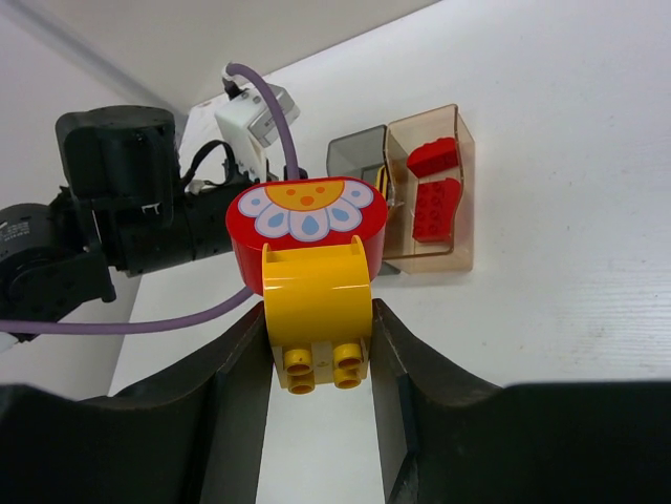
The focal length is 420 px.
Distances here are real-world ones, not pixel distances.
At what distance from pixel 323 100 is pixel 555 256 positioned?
41.7cm

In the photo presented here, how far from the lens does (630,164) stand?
35.8 centimetres

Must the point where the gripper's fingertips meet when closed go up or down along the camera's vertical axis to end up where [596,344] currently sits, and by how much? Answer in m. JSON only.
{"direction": "down", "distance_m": 0.053}

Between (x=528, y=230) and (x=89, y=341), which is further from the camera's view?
(x=89, y=341)

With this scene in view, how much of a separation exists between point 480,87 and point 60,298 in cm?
45.9

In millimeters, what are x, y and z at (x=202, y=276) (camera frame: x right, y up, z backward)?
(-219, -35, -672)

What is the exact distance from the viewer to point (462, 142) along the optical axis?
16.82 inches

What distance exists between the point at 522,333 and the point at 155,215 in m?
0.317

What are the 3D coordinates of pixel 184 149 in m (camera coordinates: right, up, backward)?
(-0.316, 0.217, -0.850)

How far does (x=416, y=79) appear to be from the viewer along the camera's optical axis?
53.6cm

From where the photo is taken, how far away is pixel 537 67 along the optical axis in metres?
0.440

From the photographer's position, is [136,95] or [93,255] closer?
[93,255]

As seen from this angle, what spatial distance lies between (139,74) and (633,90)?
0.828m

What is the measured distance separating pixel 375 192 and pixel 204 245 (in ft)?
0.617

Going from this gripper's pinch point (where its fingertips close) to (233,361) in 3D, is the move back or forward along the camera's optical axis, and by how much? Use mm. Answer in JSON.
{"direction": "back", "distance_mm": 59}

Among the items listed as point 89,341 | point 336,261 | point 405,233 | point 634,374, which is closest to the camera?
point 336,261

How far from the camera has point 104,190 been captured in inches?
10.06

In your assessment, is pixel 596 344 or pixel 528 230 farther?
pixel 528 230

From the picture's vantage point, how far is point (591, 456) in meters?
0.030

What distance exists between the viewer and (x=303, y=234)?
0.492 ft

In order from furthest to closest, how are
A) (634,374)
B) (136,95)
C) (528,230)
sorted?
(136,95)
(528,230)
(634,374)

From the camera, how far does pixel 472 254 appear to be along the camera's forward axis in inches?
16.09

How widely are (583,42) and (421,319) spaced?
328 mm

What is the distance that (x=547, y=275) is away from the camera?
369 mm

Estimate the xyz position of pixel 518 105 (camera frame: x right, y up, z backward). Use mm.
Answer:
(193, 160, -439)

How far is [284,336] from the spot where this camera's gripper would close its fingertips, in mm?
25

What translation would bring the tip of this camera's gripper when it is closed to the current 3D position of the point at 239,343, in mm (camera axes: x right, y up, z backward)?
(-19, -3, 47)
